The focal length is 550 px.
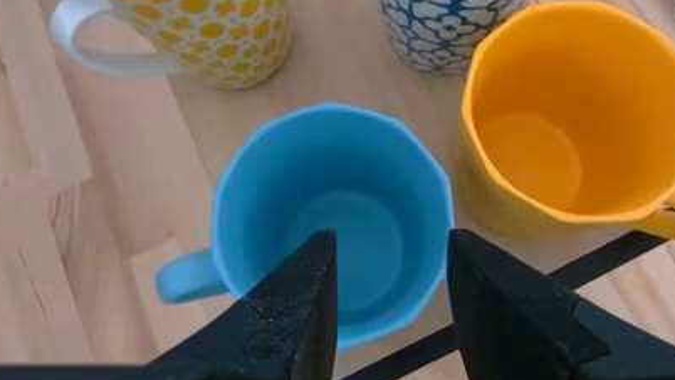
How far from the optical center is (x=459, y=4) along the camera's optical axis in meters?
0.225

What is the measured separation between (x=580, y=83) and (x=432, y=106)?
0.087 meters

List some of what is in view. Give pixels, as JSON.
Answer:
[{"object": "blue mug", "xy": [336, 224]}]

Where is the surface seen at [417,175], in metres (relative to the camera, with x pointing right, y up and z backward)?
(0.032, 0.006, -0.221)

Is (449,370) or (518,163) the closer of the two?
(518,163)

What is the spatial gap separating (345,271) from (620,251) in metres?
0.133

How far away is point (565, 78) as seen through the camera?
0.815ft

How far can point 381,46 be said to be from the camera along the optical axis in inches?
12.64

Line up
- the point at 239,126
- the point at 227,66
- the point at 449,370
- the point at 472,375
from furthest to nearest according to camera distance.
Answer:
the point at 449,370
the point at 239,126
the point at 227,66
the point at 472,375

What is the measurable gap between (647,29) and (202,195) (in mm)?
351

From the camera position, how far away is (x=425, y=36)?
262 millimetres

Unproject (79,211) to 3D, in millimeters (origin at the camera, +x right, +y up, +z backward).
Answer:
(-217, -17, -461)

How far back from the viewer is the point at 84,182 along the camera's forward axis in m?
0.467

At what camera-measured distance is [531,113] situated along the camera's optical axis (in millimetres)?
286

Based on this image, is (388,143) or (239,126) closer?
(388,143)

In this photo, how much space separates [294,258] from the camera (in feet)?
0.301

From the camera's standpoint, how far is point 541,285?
0.260 feet

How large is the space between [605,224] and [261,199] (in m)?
0.138
